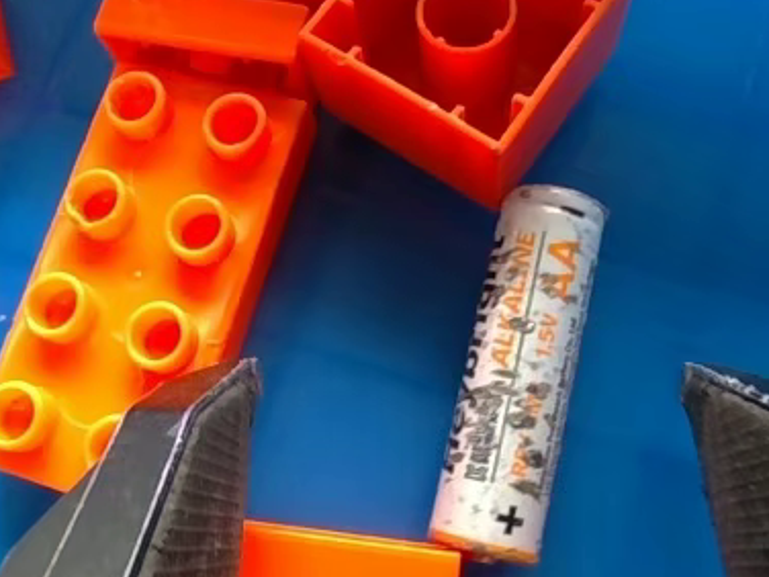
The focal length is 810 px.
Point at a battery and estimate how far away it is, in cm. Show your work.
Position in the image: (508, 420)
Opposite edges: (481, 559), (553, 188)
Size in pixels = √((553 − 481)² + (559 − 188)²) = 378 px
Physical size ≈ 4.9 cm
Depth = focal length × physical size ÷ size in pixels = 810 × 4.9 ÷ 378 = 10.5 cm
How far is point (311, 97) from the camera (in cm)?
12.1
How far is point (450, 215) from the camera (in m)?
0.12
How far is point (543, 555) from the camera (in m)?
0.11
